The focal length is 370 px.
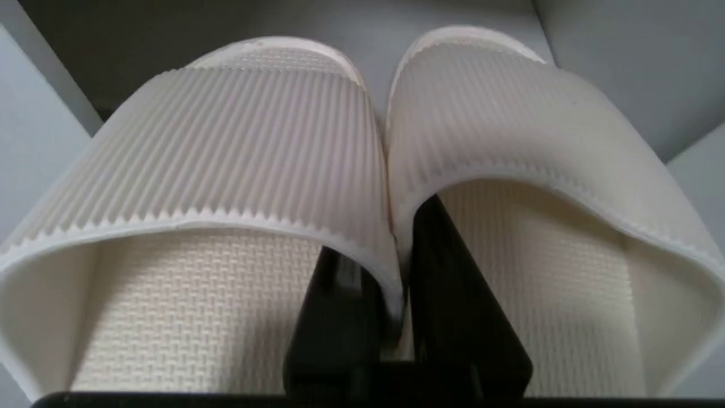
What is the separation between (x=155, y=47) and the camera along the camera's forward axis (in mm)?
290

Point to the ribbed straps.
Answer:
(261, 135)

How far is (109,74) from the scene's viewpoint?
0.919ft

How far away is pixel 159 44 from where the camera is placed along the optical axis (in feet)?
0.953

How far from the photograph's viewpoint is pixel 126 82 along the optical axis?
0.918 feet

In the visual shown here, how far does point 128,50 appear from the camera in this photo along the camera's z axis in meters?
0.288
